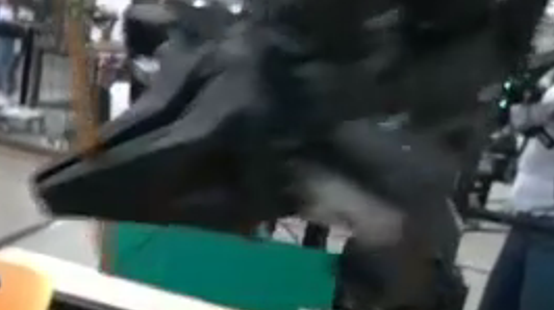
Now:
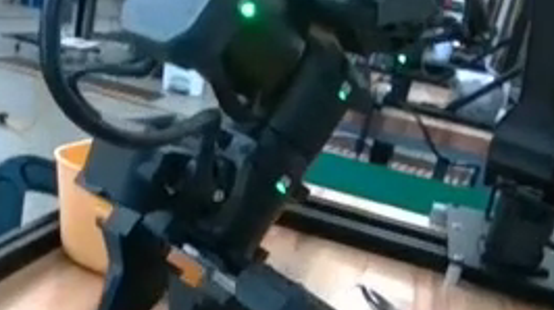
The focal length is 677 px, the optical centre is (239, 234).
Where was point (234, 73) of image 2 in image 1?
moved
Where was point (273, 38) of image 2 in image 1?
moved
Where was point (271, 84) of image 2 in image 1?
moved
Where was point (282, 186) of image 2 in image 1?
moved
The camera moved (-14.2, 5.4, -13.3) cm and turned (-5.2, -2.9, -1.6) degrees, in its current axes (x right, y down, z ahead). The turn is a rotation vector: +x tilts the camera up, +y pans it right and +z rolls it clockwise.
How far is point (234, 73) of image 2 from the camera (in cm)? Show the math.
In image 1: it moved, so can't triangulate
Estimated depth ≈ 31.4 cm
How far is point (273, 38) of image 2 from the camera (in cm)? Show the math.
In image 1: it moved, so can't triangulate
Estimated depth ≈ 31.7 cm
